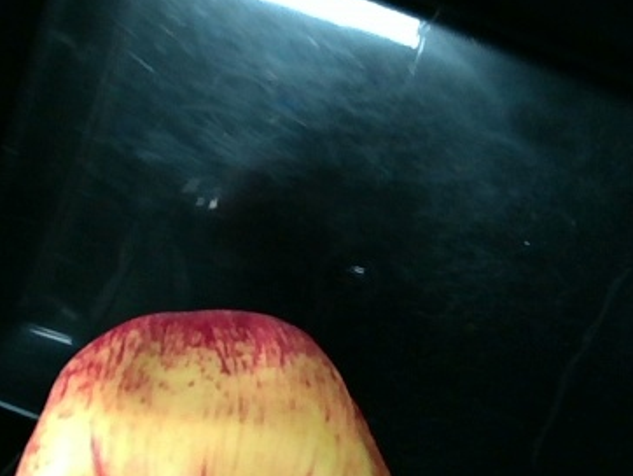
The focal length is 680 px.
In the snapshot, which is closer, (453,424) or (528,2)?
(528,2)

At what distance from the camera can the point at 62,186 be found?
26.5cm

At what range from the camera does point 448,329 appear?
11.13 inches

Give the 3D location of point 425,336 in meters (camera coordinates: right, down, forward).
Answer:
(0.044, 0.040, 0.283)

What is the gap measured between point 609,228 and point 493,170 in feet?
0.167

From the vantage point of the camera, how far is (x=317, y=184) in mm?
268

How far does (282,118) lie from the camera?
0.857 feet

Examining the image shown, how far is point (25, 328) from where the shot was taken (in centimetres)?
27.8

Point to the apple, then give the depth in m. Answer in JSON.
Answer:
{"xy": [200, 468], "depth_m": 0.103}

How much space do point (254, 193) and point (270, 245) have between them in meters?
0.022

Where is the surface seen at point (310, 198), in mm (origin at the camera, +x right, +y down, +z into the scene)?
(-3, -16, 269)

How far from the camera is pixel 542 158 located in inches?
10.55

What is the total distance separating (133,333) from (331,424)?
0.138 feet

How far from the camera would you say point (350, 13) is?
0.253 m

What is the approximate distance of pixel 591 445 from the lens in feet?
0.969

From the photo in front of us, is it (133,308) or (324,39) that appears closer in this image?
(324,39)

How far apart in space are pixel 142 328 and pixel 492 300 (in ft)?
0.594

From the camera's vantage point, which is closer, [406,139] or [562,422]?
[406,139]
